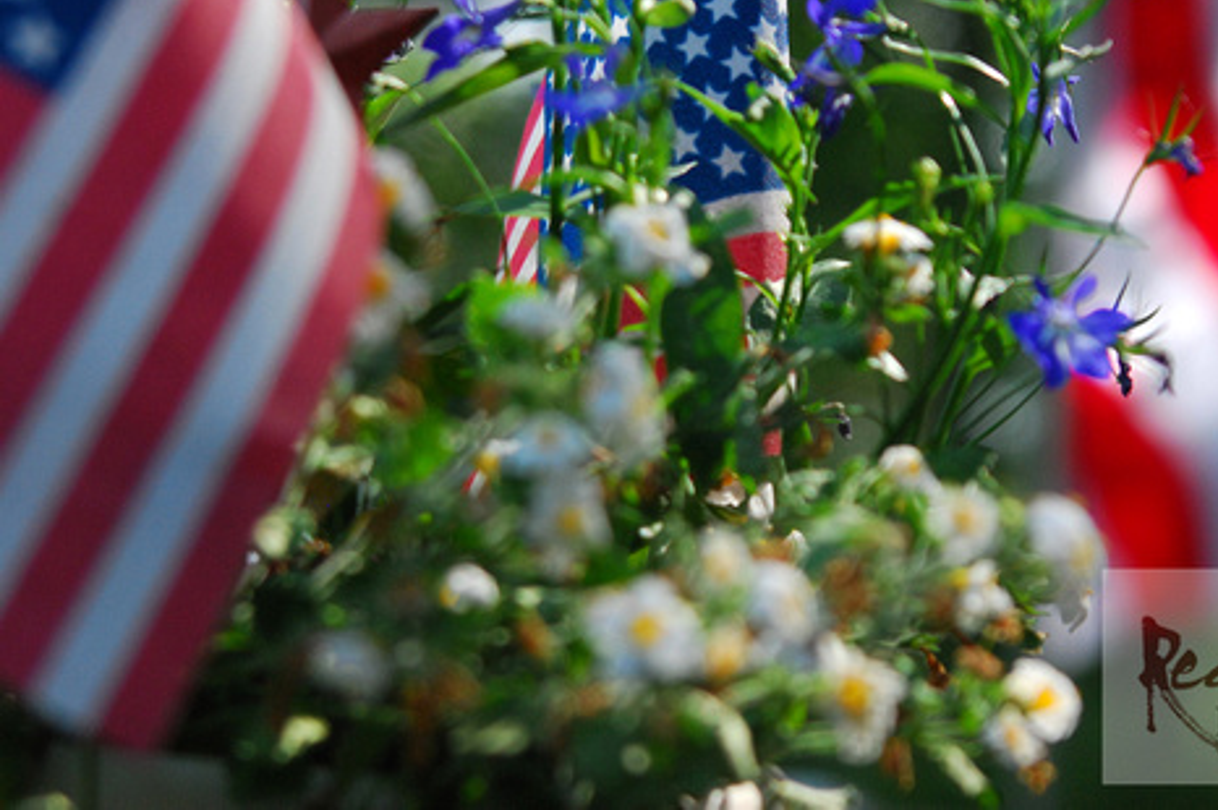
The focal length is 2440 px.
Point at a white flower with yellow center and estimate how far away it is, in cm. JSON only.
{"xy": [858, 698], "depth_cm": 29.2}
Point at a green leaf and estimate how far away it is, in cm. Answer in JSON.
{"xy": [487, 79], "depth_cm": 36.5}
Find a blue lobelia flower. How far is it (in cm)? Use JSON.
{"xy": [829, 61], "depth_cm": 38.4}
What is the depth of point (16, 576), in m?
0.282
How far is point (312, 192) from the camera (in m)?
0.294
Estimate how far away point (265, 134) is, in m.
0.296
